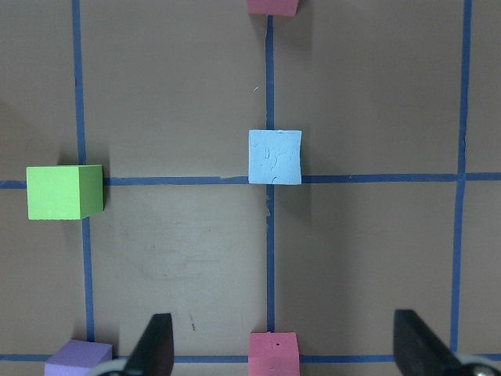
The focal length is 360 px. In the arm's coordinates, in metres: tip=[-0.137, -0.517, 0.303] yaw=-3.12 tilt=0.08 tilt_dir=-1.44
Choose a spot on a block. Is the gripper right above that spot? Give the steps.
Block: at (274, 149)
Spot straight below the gripper: (266, 226)
Offset right in the picture ≈ 0.010 m
Offset up in the picture ≈ 0.094 m
Picture right, in the arm's axes = (cos(yaw), sin(yaw)) = (cos(-3.12), sin(-3.12)) = (-1.000, -0.022)
Picture up, in the arm's axes = (-sin(yaw), cos(yaw)) = (0.022, -1.000)
Move = offset right × picture right + offset up × picture up = 0.010 × (-1.000, -0.022) + 0.094 × (0.022, -1.000) = (-0.008, -0.094) m
Target = tip + move = (-0.137, -0.517) + (-0.008, -0.094) = (-0.145, -0.611) m
Length of the move = √((-0.008)² + (-0.094)²) = 0.094 m
Lined up (within 0.02 m)? 0.094 ≥ 0.02, so no
